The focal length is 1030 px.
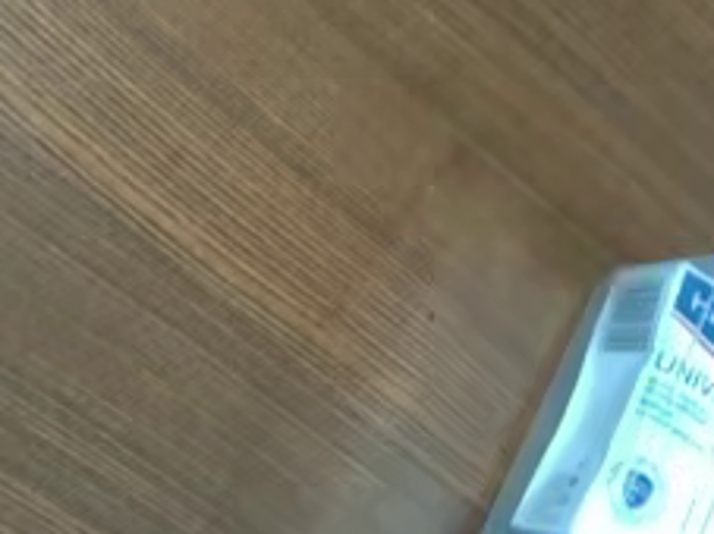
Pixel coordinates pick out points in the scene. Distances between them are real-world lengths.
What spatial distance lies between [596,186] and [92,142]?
196 millimetres

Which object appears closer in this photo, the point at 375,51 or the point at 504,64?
the point at 375,51

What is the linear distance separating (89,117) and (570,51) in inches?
7.56

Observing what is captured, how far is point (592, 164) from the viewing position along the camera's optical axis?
40.6cm

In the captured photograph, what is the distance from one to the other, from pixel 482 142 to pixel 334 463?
0.425 feet

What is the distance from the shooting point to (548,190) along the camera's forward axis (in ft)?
1.30

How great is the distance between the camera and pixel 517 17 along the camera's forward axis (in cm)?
39.6

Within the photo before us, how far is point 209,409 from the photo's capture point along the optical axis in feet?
1.08

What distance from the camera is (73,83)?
12.44 inches

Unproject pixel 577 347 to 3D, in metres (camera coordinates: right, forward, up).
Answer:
(0.080, 0.391, -0.029)

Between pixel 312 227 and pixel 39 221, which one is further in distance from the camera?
pixel 312 227

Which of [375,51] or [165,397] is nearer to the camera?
[165,397]

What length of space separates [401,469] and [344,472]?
0.02 meters

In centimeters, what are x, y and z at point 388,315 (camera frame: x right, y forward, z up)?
(1.0, 36.1, -1.7)

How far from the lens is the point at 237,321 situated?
0.34 meters

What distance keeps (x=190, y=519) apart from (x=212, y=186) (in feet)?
0.35

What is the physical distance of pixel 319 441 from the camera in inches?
13.62

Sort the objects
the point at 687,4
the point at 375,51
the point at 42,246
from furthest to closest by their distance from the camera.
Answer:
1. the point at 687,4
2. the point at 375,51
3. the point at 42,246

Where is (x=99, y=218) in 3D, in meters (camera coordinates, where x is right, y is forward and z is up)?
(-0.082, 0.317, 0.016)

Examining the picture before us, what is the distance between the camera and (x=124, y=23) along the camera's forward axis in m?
0.33

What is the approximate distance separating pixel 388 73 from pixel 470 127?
0.124ft

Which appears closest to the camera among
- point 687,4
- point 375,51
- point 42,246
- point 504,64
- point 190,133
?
point 42,246

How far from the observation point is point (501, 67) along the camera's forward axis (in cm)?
39.1
